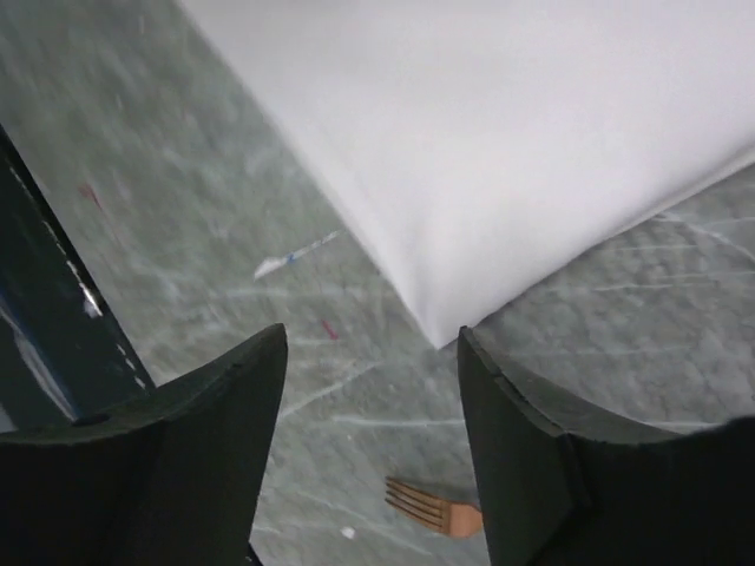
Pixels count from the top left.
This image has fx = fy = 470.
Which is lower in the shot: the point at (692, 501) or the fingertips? The point at (692, 501) is lower in the shot.
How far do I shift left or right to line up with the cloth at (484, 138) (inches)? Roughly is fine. 2 in to the right, more or less.
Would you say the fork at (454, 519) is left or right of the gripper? It's right for the fork at (454, 519).
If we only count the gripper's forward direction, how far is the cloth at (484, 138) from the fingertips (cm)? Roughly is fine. Still 12 cm.
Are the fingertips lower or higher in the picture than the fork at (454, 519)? The fingertips are higher in the picture.
